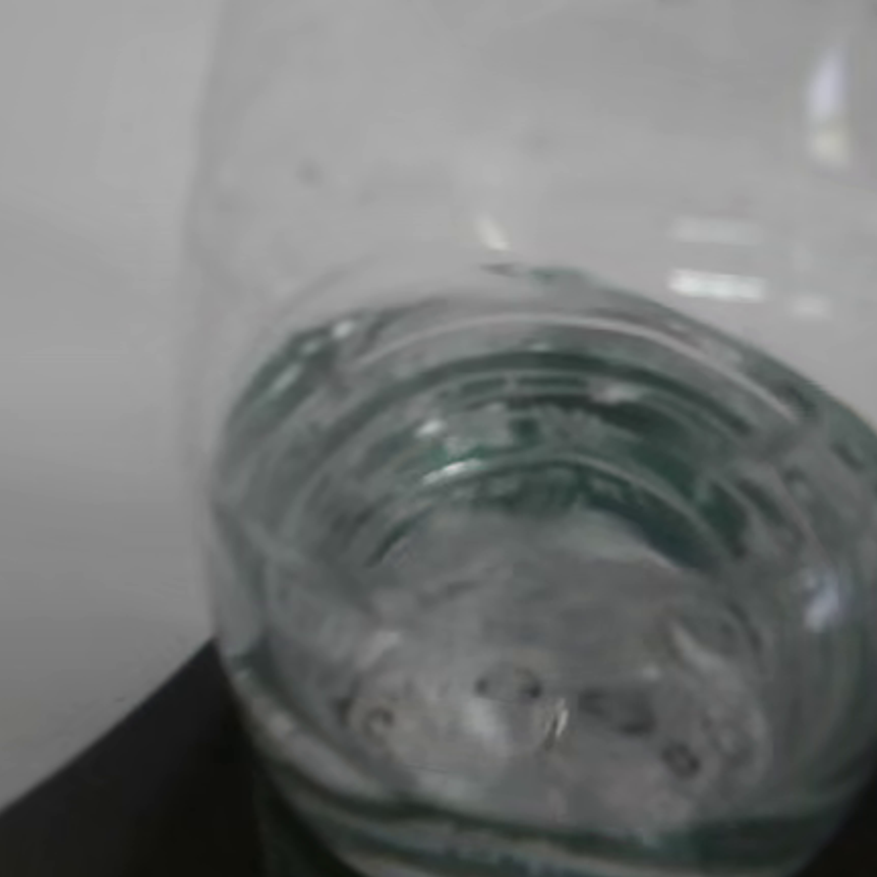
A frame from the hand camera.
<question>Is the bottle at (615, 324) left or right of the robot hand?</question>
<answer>Right</answer>
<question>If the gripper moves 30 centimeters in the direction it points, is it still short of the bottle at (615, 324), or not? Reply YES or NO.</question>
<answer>NO</answer>
